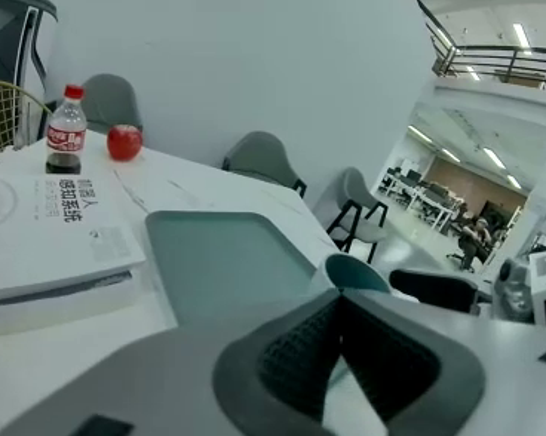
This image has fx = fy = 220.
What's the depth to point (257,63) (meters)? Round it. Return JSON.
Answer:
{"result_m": 1.15}
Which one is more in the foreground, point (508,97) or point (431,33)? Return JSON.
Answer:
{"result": "point (508,97)"}
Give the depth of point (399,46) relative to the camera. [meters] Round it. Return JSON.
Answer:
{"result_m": 1.19}
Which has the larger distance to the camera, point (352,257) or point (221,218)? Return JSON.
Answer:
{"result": "point (221,218)"}
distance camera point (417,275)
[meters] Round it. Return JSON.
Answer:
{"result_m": 0.20}
